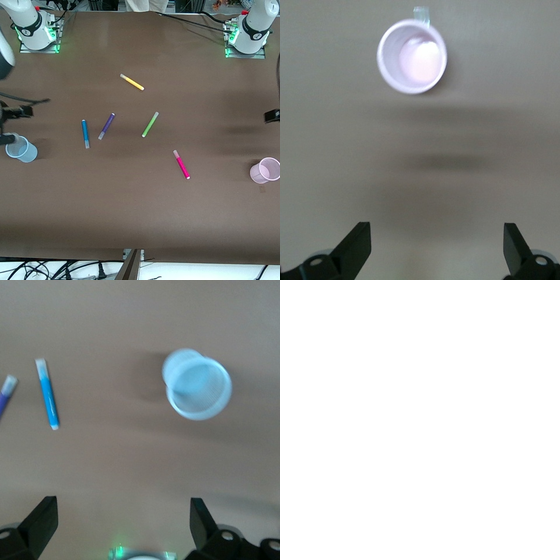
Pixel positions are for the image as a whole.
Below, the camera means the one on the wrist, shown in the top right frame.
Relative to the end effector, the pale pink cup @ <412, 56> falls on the left.
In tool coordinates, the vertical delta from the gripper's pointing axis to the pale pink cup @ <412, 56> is 0.183 m up.
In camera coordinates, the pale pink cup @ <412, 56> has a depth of 0.365 m.
